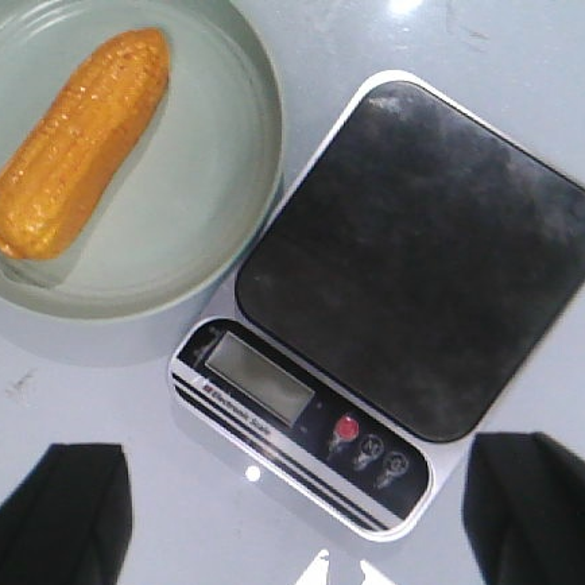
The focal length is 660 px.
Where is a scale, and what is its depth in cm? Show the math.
Location: (425, 250)
Opposite edges: (271, 470), (506, 138)
Apparent size = sqrt((506 - 271)^2 + (470 - 138)^2) = 407 px
True size ≈ 19.5 cm
Depth = focal length * true size / apparent size = 660 * 19.5 / 407 = 31.6 cm
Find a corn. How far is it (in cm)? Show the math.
Location: (41, 198)
Opposite edges: (2, 252), (163, 35)
Apparent size = sqrt((163 - 2)^2 + (252 - 35)^2) = 270 px
True size ≈ 13.6 cm
Depth = focal length * true size / apparent size = 660 * 13.6 / 270 = 33.2 cm
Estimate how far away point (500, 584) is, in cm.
9.8
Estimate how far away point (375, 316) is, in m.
0.313
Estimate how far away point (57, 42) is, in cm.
36.2
